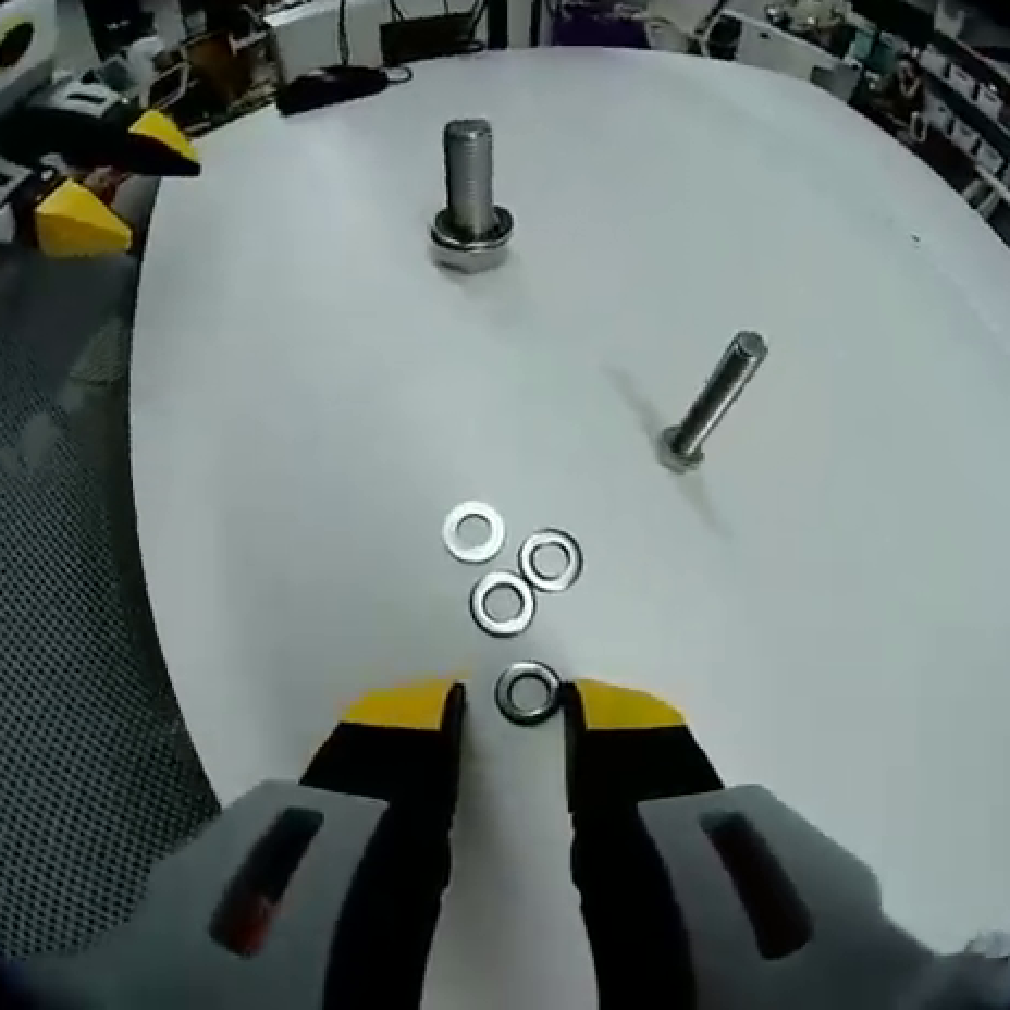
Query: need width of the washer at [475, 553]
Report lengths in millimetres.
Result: approx. 19 mm
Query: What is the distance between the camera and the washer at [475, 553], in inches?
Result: approx. 5.6 in
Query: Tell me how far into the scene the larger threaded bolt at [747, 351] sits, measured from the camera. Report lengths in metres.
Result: approx. 0.099 m
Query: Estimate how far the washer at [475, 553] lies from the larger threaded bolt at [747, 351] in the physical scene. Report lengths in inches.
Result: approx. 3.9 in
